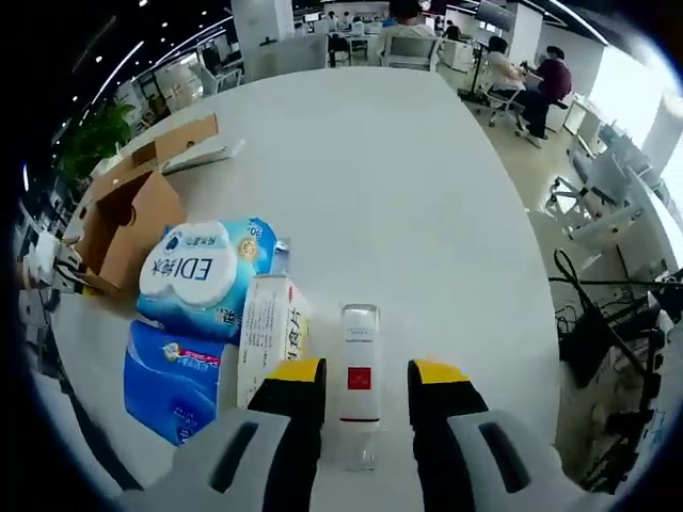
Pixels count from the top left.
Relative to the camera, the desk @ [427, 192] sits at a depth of 9.8 inches.
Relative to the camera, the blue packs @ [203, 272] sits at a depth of 5.3 inches.
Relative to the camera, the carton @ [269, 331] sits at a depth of 4.6 inches.
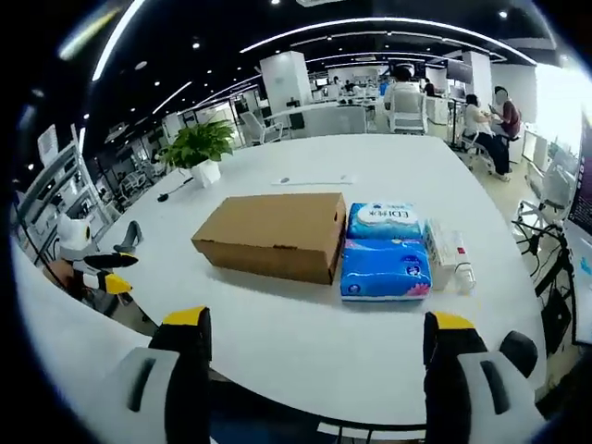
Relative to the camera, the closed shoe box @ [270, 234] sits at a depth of 12.9 inches.
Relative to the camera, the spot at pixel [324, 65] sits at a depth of 186.4 inches.
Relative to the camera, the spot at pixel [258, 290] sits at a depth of 13.9 inches.
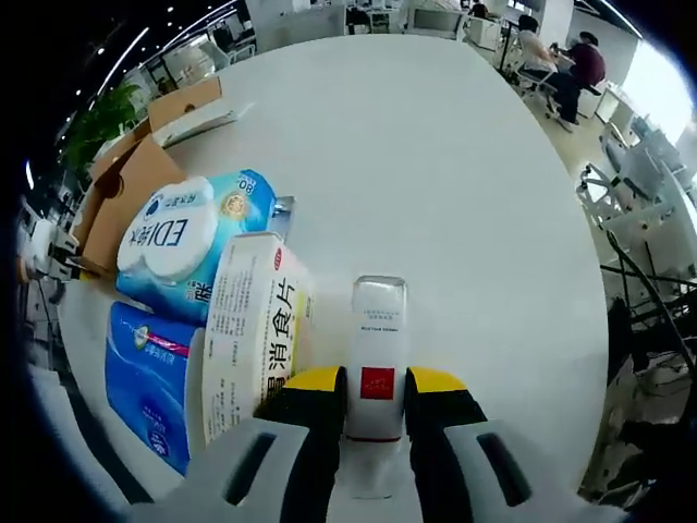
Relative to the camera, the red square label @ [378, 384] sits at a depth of 3.8 inches.
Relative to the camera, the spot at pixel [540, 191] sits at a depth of 6.5 inches.
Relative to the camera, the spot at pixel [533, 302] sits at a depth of 5.1 inches.
